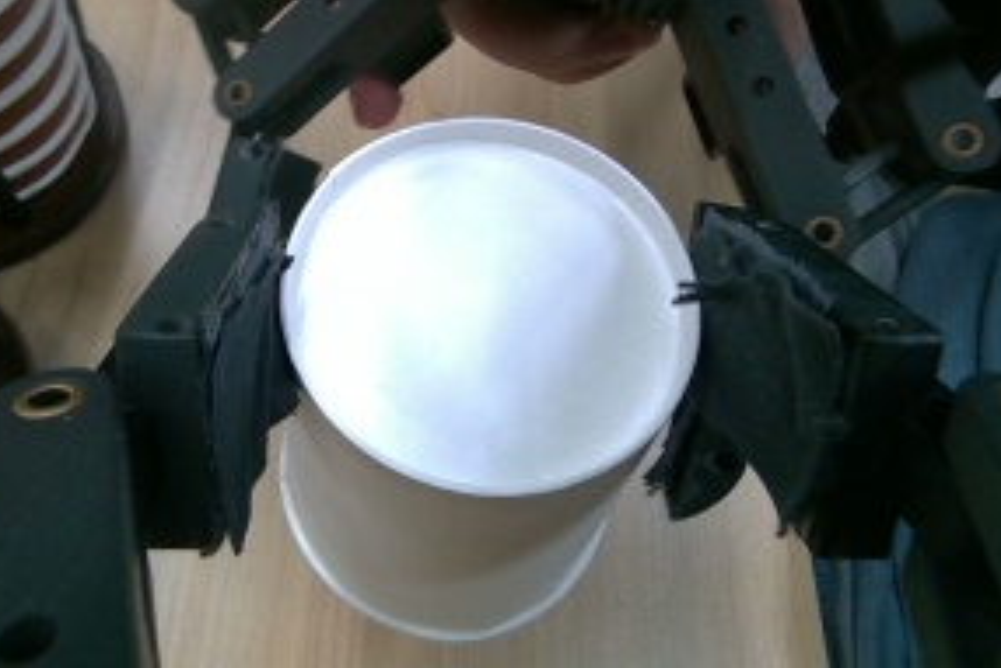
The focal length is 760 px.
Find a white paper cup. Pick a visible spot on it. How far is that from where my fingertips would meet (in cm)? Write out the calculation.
Where the fingertips would meet: at (478, 292), depth ≈ 11.2 cm
White paper cup: at (495, 337), depth ≈ 8.8 cm
Forward = object depth - fingertip depth = 8.8 - 11.2 = -2.4 cm
Right of the fingertips ≈ 0.0 cm
Down from the fingertips ≈ 0.4 cm
Distance = √(forward² + right² + down²) = √((-2.4)² + 0.0² + 0.4²) = 2.4 cm
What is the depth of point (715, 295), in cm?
9.0
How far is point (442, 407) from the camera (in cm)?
8.3
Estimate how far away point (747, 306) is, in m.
0.085
